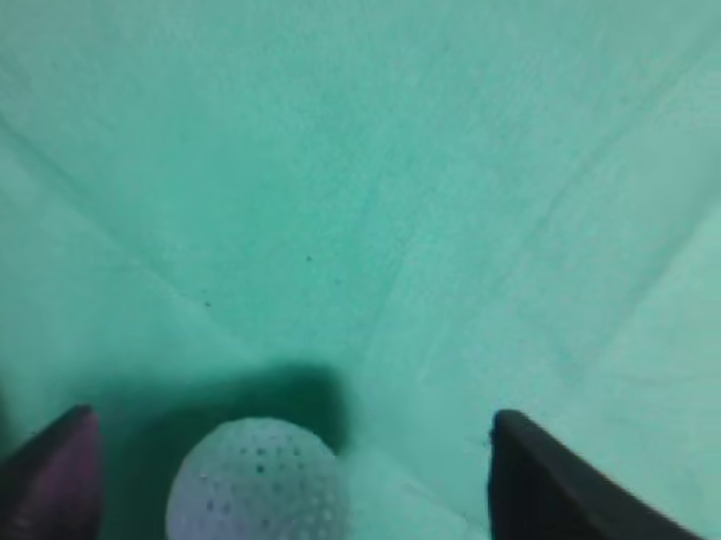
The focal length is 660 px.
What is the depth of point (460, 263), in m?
0.174
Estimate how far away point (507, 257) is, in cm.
17.3
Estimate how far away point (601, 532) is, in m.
0.078
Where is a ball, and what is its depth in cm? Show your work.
Pixel: (253, 509)
Opposite edges: (166, 511), (349, 511)
Size in pixels = 349 - 166 = 183 px
Actual size: about 4.2 cm
Distance = focal length * actual size / size in pixels = 660 * 4.2 / 183 = 15.1 cm
